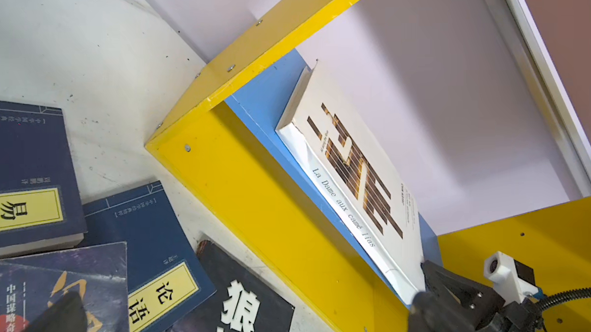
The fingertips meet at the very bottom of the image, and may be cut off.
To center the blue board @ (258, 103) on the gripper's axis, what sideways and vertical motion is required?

Aligning the claw with the blue board @ (258, 103) in the tool frame takes 1.1 centimetres to the right and 4.9 centimetres down.

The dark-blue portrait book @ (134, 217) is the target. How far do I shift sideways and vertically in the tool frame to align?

Go 11.7 centimetres to the left and 14.4 centimetres down.

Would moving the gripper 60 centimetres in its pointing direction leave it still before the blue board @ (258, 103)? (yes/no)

no

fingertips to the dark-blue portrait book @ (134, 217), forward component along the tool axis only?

20.3 centimetres.

